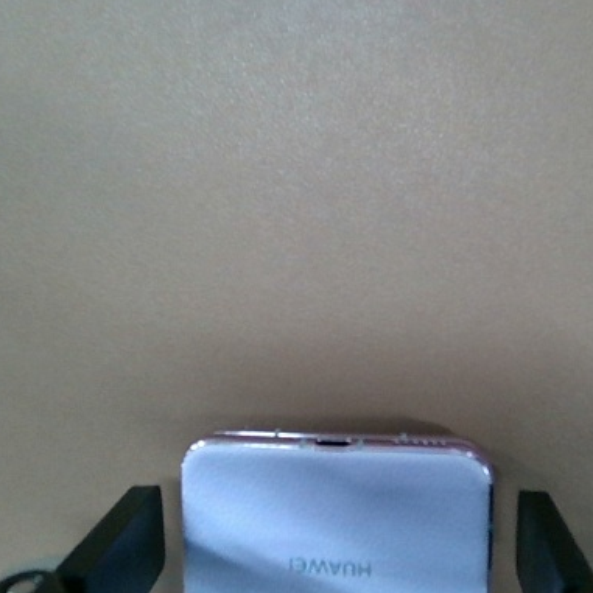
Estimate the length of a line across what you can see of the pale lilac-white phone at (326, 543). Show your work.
True span ≈ 6.9 cm
Edges: (185, 543), (489, 543)
Span in pixels = 489 - 185 = 304 px
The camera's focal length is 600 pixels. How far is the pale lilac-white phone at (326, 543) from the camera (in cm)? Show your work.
Depth = focal length · true span / span in pixels = 600 · 6.9 / 304 = 13.6 cm
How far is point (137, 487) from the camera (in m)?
0.144
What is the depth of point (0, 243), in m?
0.156
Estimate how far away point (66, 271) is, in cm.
15.6
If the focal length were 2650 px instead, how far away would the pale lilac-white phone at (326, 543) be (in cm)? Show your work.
Depth = focal length · true span / span in pixels = 2650 · 6.9 / 304 = 60.1 cm
